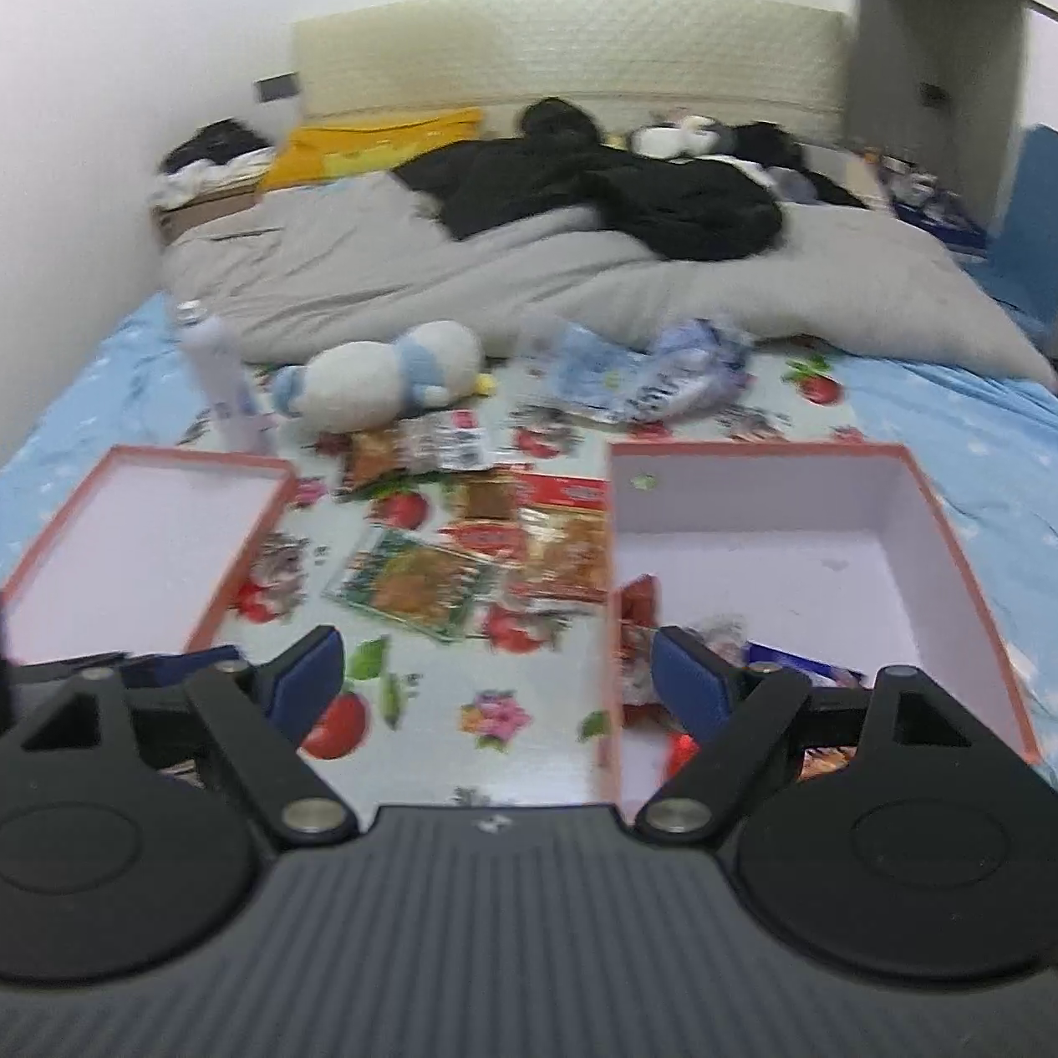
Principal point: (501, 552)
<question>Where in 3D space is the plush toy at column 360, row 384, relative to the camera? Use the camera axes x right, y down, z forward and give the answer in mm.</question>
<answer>(-159, -118, 697)</answer>
